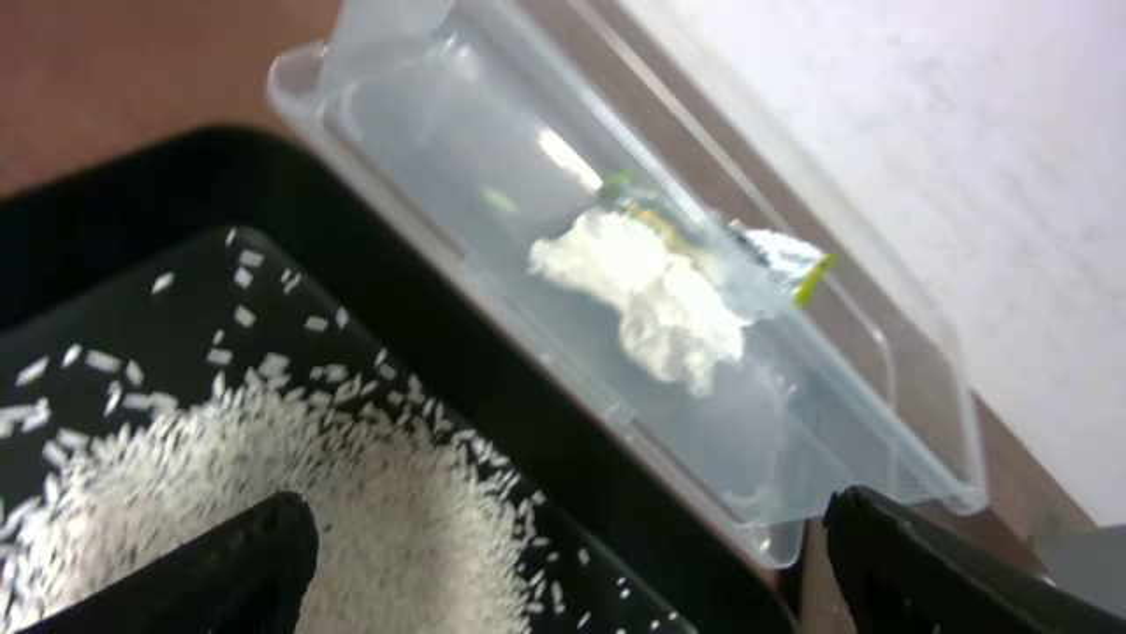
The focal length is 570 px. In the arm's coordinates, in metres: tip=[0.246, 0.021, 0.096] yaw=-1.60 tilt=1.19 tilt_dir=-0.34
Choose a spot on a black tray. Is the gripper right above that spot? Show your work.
Black tray: at (224, 176)
Where the gripper would land: (343, 605)
Offset right in the image ≈ -0.073 m
Offset up in the image ≈ 0.116 m
Image right, in the arm's axes = (cos(yaw), sin(yaw)) = (cos(-1.60), sin(-1.60)) = (-0.029, -1.000)
Image up, in the arm's axes = (-sin(yaw), cos(yaw)) = (1.000, -0.029)
Move = offset right × image right + offset up × image up = -0.073 × (-0.029, -1.000) + 0.116 × (1.000, -0.029) = (0.118, 0.070) m
Goal = tip + move = (0.246, 0.021) + (0.118, 0.070) = (0.364, 0.091) m
Length of the move = √(0.118² + 0.070²) = 0.137 m
Lined up (within 0.02 m)? 0.137 ≥ 0.02, so no
